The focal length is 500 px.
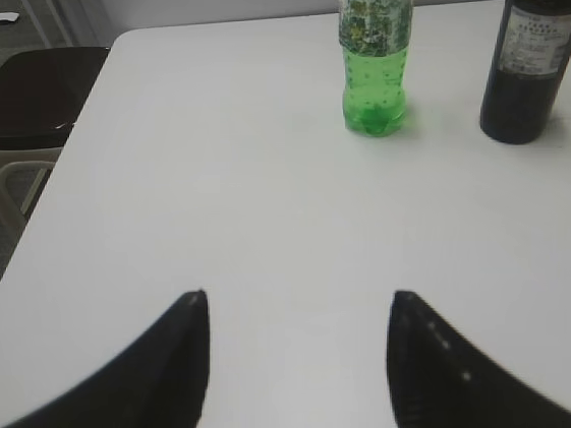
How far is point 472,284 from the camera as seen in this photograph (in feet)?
1.131

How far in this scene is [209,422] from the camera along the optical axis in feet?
0.994

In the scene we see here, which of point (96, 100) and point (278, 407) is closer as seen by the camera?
point (278, 407)

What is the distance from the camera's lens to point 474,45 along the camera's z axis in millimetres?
521

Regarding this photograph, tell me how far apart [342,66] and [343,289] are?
0.268 m

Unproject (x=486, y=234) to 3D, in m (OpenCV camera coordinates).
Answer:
(0.148, 0.015, 0.370)

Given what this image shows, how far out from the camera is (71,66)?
81.5 centimetres

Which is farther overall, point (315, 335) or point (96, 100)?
point (96, 100)

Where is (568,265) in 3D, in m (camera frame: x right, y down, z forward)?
(0.195, 0.036, 0.347)

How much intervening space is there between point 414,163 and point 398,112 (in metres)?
0.050

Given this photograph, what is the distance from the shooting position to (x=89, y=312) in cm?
35.8

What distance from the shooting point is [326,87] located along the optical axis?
0.499 m

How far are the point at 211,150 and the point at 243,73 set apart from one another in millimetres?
119

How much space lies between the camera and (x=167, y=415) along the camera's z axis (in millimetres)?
86

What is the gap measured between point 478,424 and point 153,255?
33.8cm

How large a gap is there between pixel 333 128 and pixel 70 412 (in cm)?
41.0

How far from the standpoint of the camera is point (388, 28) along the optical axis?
36.7cm

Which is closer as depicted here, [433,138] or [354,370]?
[354,370]

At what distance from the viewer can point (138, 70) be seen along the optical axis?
54.6cm

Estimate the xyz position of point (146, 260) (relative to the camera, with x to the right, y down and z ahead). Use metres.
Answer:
(-0.106, 0.035, 0.382)

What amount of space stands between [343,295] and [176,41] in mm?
384
